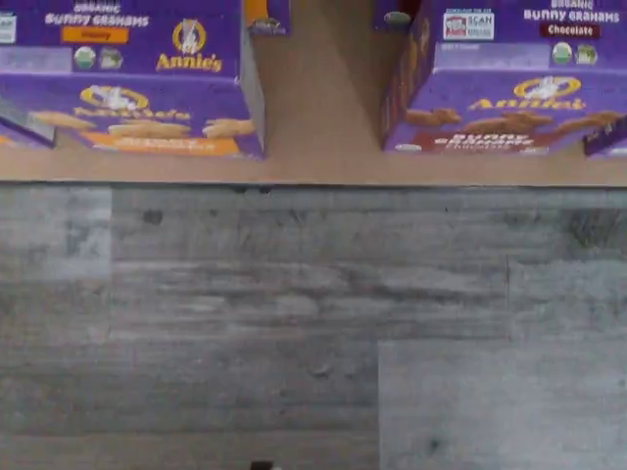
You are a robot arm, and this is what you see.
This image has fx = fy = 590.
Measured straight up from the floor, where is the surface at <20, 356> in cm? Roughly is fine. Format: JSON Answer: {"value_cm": 0}
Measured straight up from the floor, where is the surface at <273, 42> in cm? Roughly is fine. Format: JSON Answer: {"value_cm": 7}
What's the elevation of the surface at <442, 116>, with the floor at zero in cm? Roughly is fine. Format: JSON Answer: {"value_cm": 19}
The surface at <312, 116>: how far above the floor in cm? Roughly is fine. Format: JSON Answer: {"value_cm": 7}
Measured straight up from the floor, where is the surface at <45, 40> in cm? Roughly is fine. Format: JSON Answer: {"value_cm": 27}
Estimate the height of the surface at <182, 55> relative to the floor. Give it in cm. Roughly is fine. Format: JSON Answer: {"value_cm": 27}
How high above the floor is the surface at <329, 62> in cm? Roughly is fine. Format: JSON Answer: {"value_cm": 7}
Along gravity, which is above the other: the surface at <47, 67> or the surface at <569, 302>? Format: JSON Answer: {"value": "surface at <47, 67>"}
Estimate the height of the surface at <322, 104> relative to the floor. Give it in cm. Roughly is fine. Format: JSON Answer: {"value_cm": 7}
